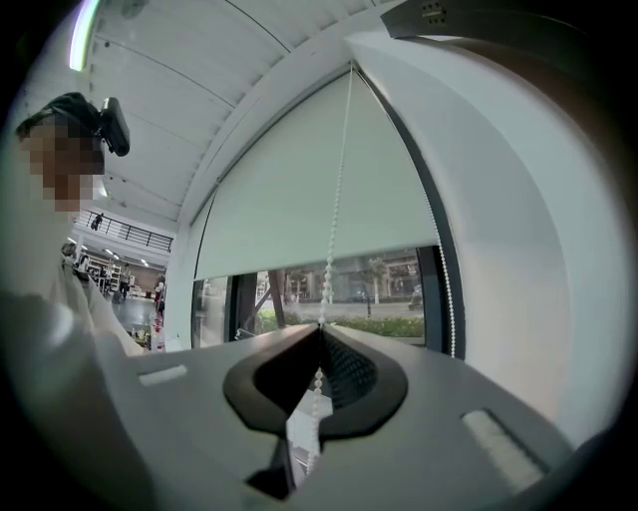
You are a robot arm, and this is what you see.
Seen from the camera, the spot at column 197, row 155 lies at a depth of 141.4 cm.
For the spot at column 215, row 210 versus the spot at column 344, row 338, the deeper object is the spot at column 215, row 210.
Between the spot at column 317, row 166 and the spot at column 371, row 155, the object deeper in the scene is the spot at column 317, row 166.
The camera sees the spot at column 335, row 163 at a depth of 45.9 cm.
